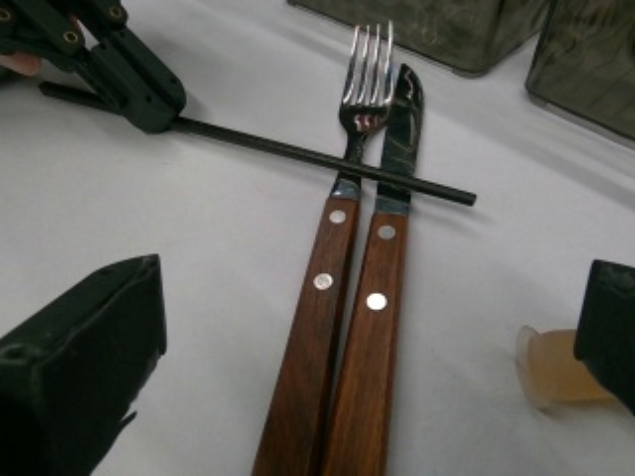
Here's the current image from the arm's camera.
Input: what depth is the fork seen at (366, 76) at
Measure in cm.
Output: approximately 21 cm
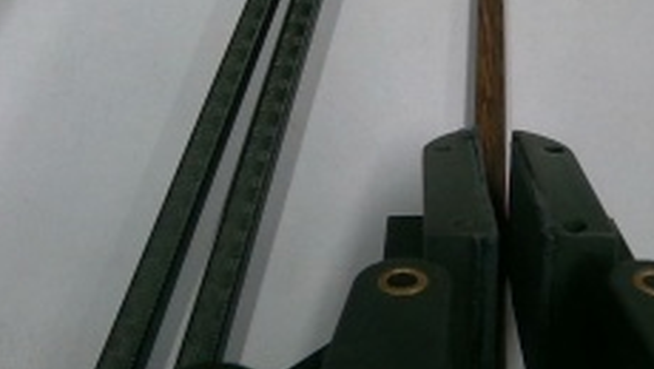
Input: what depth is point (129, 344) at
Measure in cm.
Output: approximately 11 cm
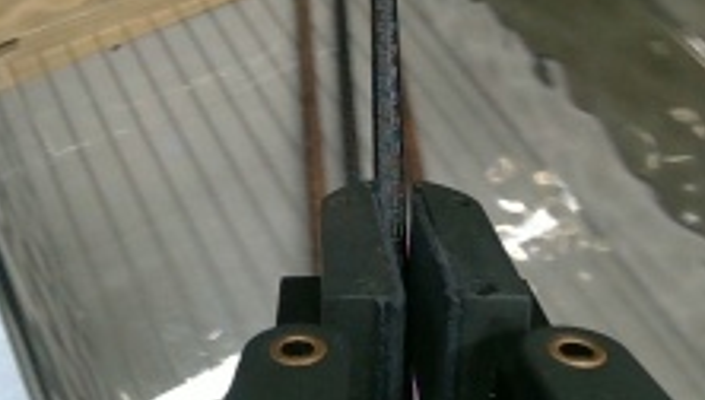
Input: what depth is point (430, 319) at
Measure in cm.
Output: approximately 8 cm
